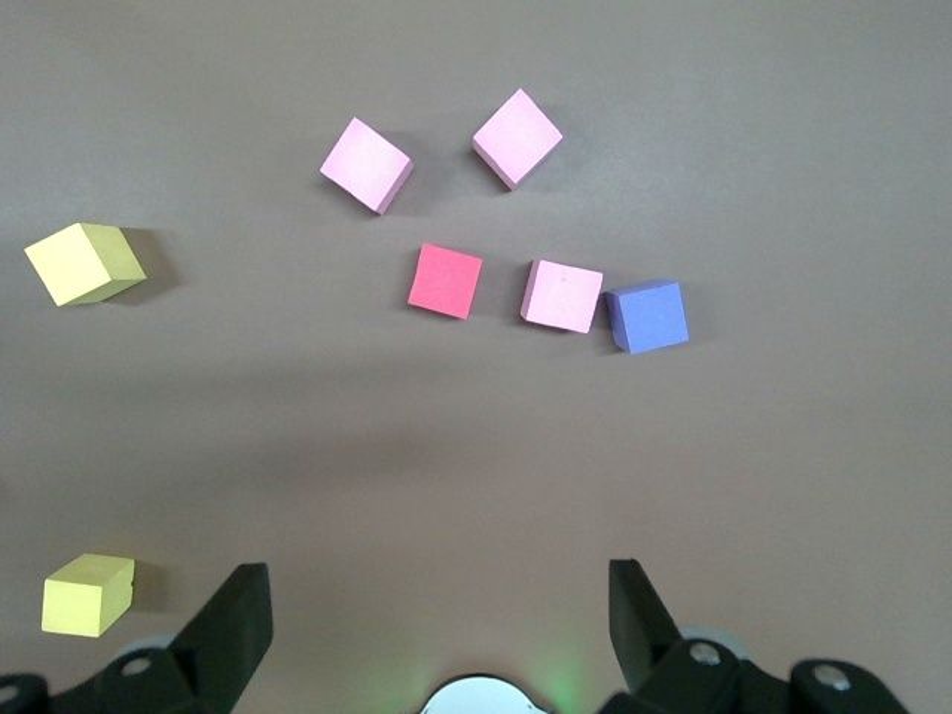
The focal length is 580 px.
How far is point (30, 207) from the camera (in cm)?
59.4
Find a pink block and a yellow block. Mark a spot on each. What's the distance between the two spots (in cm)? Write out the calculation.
Pink block: pixel (448, 274), depth ≈ 55.5 cm
Yellow block: pixel (87, 594), depth ≈ 60.7 cm
Difference in the image plane ≈ 51.1 cm
Depth difference = 60.7 − 55.5 = 5.2 cm
Distance = √(difference in the image plane² + depth difference²) = √(51.1² + 5.2²) = 51.4 cm
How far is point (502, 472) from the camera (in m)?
0.648
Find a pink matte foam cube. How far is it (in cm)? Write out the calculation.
Location: (365, 164)
Edge pixels: (336, 143), (399, 188)
Apparent size = √((399 − 336)² + (188 − 143)²) = 77 px
True size ≈ 6.9 cm
Depth = focal length × true size ÷ apparent size = 580 × 6.9 ÷ 77 = 52.0 cm
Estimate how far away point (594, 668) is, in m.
0.692
